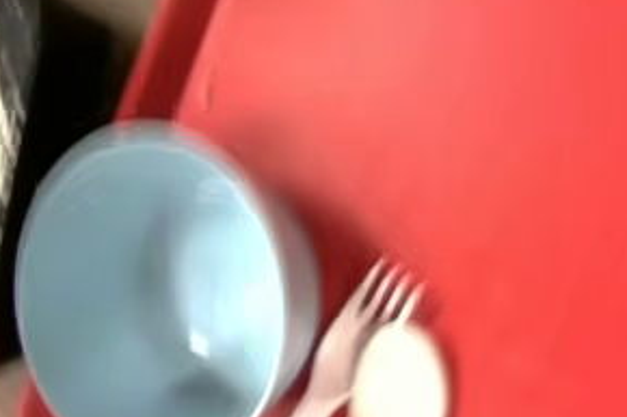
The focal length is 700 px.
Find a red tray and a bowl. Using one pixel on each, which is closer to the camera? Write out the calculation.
Red tray: pixel (556, 301), depth ≈ 23.7 cm
Bowl: pixel (156, 303), depth ≈ 29.4 cm
Depths: 23.7 < 29.4
Answer: red tray
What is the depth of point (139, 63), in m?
0.28
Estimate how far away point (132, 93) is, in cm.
28.6
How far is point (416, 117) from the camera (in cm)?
25.4
